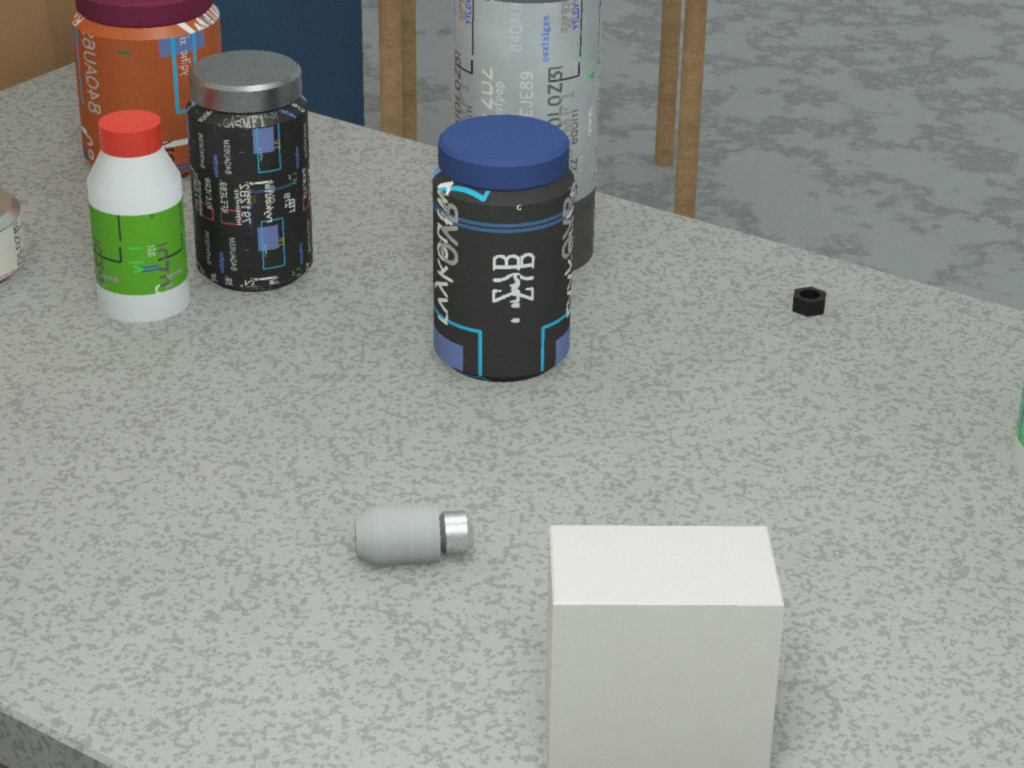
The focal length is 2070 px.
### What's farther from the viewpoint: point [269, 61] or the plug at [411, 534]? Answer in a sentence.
Point [269, 61] is farther.

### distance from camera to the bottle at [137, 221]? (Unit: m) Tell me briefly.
Maybe 1.01 m.

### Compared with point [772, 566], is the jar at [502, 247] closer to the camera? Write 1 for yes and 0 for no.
0

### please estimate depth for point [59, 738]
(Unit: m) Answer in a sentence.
Its depth is about 0.75 m.

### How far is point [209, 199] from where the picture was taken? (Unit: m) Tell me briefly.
Maybe 1.04 m.

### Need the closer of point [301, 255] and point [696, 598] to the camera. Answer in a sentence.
I'd say point [696, 598].

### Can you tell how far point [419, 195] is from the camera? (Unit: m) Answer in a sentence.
The camera is 1.18 m from point [419, 195].

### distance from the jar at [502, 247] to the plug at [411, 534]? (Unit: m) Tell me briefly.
Roughly 0.17 m.

